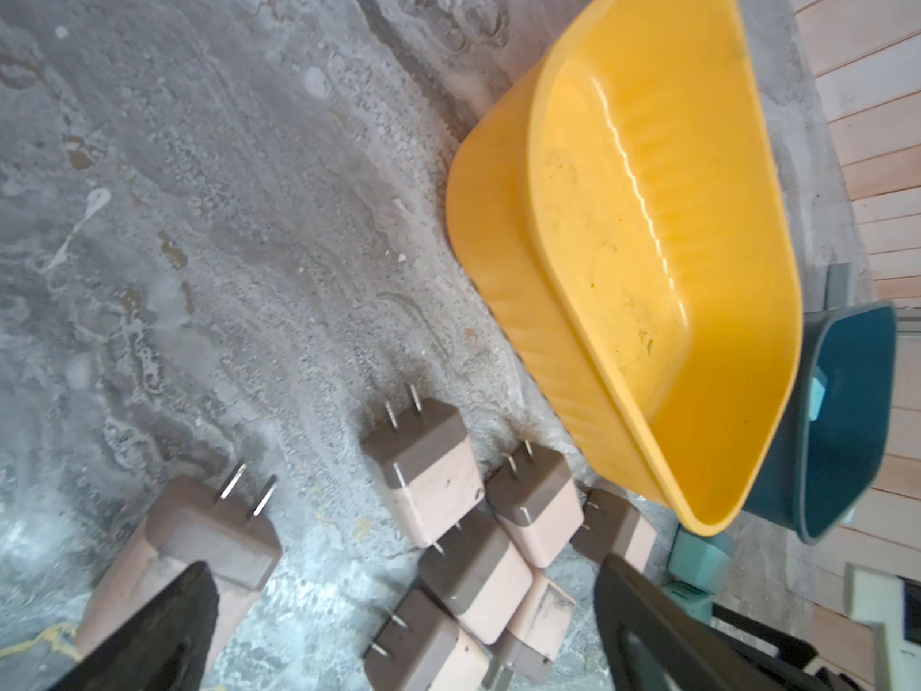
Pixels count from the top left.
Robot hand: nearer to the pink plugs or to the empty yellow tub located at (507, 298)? The pink plugs
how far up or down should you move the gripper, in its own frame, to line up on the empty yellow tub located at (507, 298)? Up: 3.2 cm
